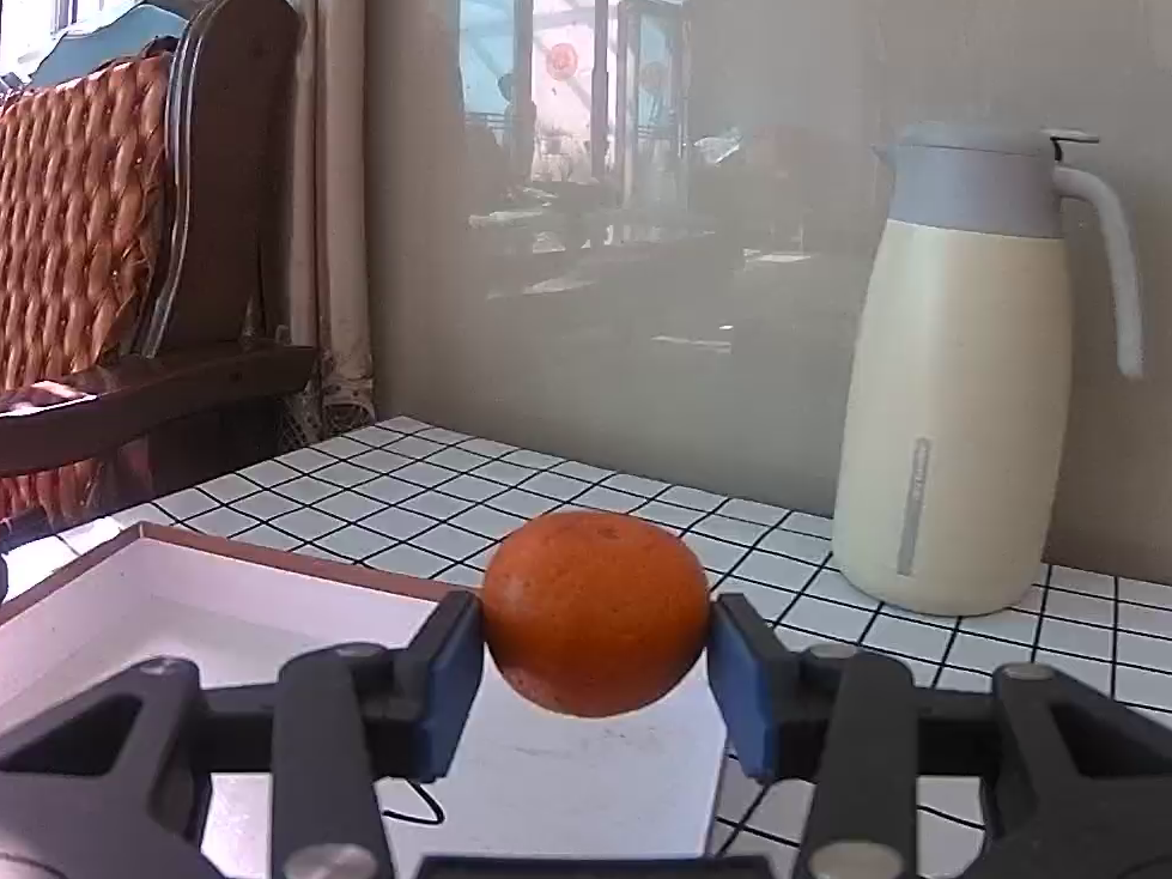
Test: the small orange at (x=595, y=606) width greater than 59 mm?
no
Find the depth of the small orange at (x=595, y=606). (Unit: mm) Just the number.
124
